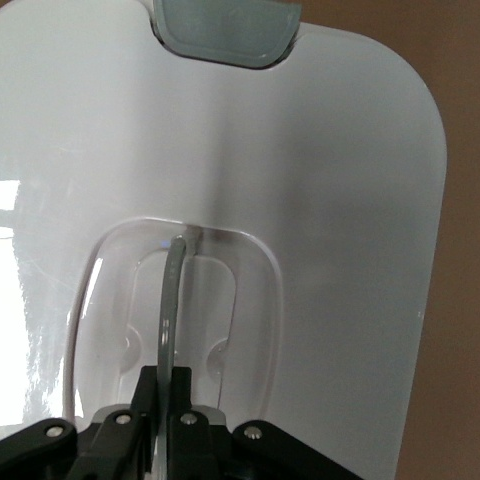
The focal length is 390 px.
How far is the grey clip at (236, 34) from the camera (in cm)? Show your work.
Real size ≈ 6.3 cm
Opposite edges: (156, 34), (294, 34)
Size in the image = 294 - 156 = 138 px
Distance = focal length · real size / size in the image = 390 · 6.3 / 138 = 17.8 cm
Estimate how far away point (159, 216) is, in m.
0.182
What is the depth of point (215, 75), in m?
0.179
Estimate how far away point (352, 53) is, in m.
0.178
